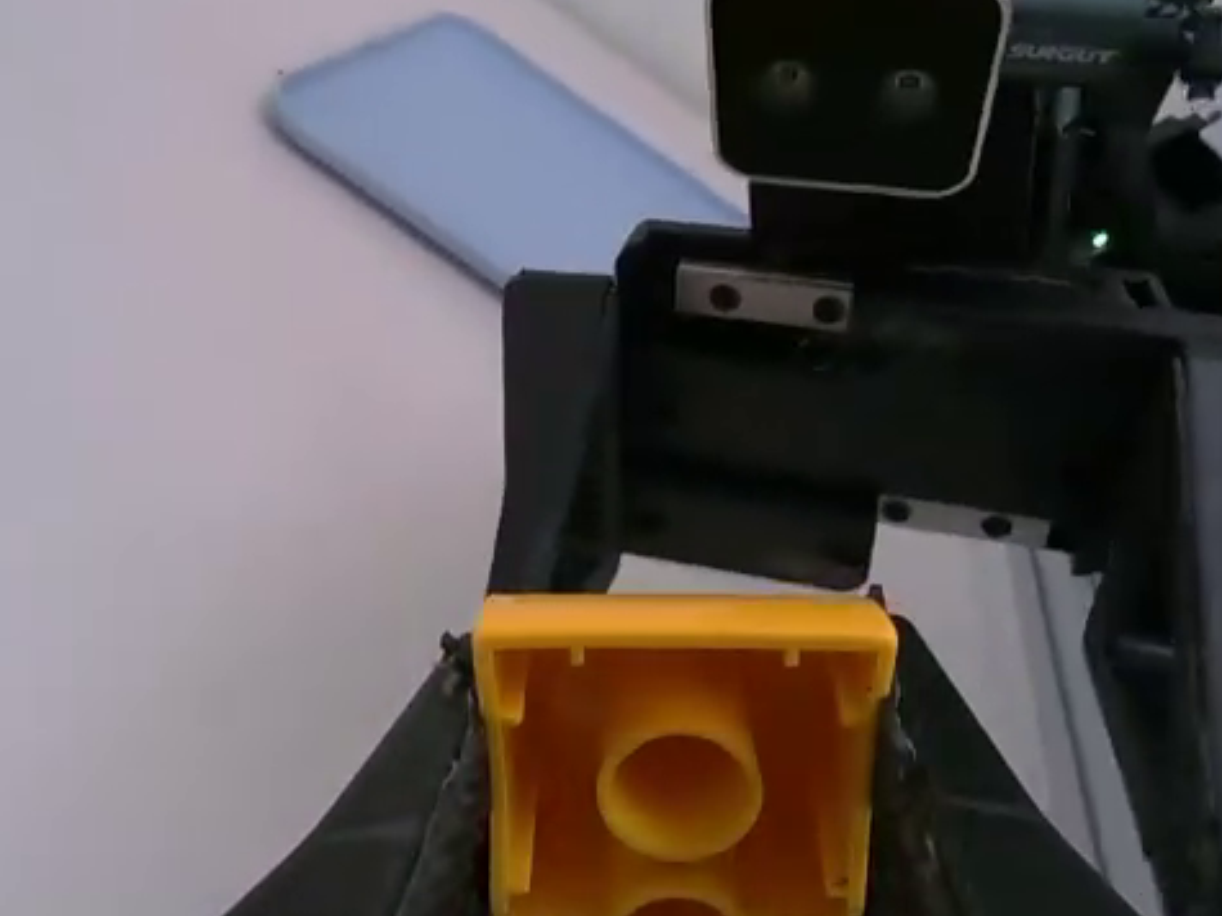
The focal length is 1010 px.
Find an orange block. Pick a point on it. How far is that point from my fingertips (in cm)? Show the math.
Where the fingertips would meet: at (634, 690), depth ~ 9.5 cm
Orange block: at (649, 811), depth ~ 7.6 cm
Forward = object depth - fingertip depth = 7.6 - 9.5 = -1.9 cm
Right of the fingertips ~ 0.1 cm
Down from the fingertips ~ 0.2 cm
Distance = sqrt(forward**2 + right**2 + down**2) = sqrt((-1.9)**2 + 0.1**2 + 0.2**2) = 1.9 cm
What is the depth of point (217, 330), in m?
0.371
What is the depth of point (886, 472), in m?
0.190
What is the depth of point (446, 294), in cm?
47.4
